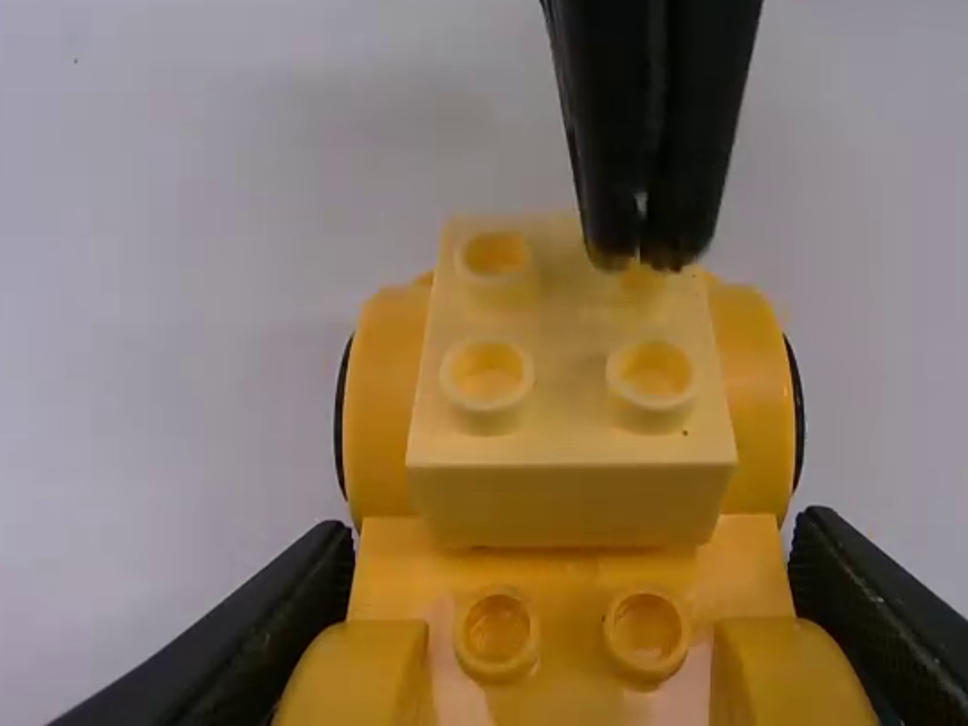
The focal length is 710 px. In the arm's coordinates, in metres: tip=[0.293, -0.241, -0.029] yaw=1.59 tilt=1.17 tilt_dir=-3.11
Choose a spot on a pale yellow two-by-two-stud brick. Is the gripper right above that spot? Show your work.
Pale yellow two-by-two-stud brick: at (570, 445)
Spot straight below the gripper: (570, 555)
Error right in the image ≈ 0.002 m
Error up in the image ≈ 0.000 m
Image right, in the arm's axes = (cos(yaw), sin(yaw)) = (cos(1.59), sin(1.59)) = (-0.019, 1.000)
Image up, in the arm's axes = (-sin(yaw), cos(yaw)) = (-1.000, -0.019)
Move = error right · image right + error up · image up = 0.002 · (-0.019, 1.000) + 0.000 · (-1.000, -0.019) = (0.000, 0.002) m
Goal = tip + move = (0.293, -0.241) + (0.000, 0.002) = (0.293, -0.239) m
Distance to move = √(0.000² + 0.002²) = 0.002 m
Lined up (within 0.02 m)? 0.002 < 0.02, so yes
